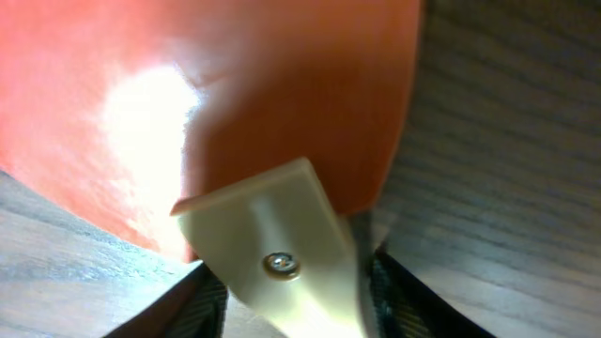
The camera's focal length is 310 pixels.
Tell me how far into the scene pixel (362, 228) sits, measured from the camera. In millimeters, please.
Approximately 89 millimeters.
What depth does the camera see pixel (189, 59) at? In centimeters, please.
6.7 centimeters or so.
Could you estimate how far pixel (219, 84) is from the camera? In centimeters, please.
Close to 6.9 centimeters.
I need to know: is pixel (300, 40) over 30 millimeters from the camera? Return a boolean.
true
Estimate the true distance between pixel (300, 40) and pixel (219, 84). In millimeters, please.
About 21 millimeters apart.
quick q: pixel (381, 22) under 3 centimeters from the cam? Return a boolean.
false
